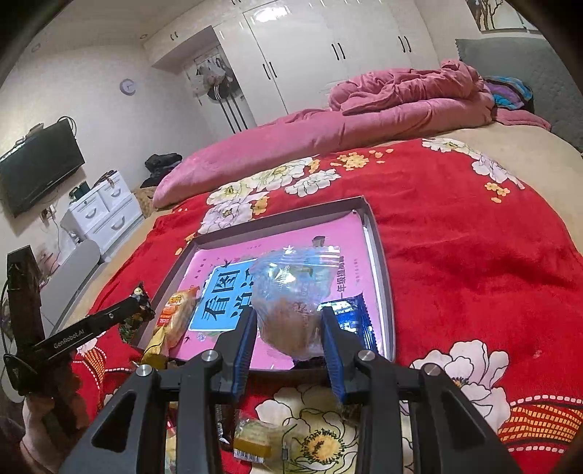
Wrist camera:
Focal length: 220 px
How far apart, point to point, are the blue packet at pixel column 349, row 313 and the orange packet at pixel column 178, row 313? I need it in centimetres.
Answer: Roughly 21 cm.
What is the distance between the camera and the orange packet at pixel column 178, row 313? I need it in centimetres.
Answer: Roughly 25 cm.
Looking at this photo, what's the depth of the point at column 399, row 256? I need it in centimetres.
Answer: Roughly 22 cm.
Estimate how far from the lens the blue packet at pixel column 349, row 313 is. I need it in centimetres.
Answer: Roughly 17 cm.
Camera distance of the point at column 428, row 313? I need it in centimetres.
Answer: Roughly 16 cm.
Looking at this photo, what's the depth of the point at column 334, row 138? I need it in centimetres.
Answer: Roughly 57 cm.
Is the camera more than 70 cm away from the point at column 310, row 190? Answer yes or no.
Answer: No.
